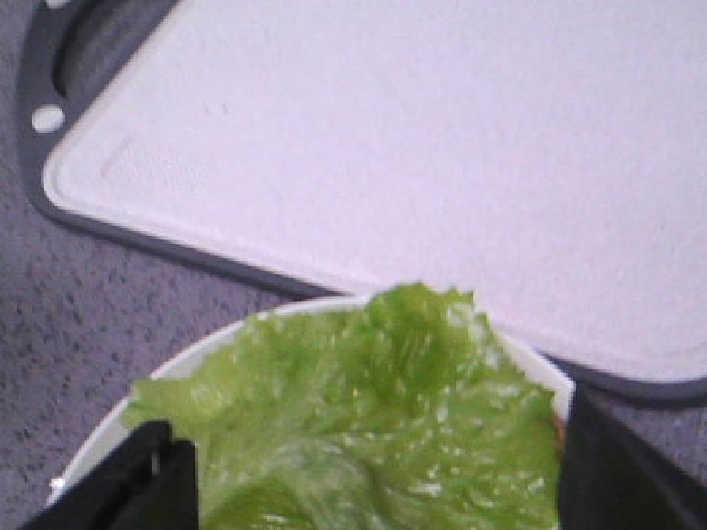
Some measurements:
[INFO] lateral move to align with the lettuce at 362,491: 2 mm left
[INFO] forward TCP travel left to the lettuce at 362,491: 68 mm
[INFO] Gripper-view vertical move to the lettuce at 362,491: down
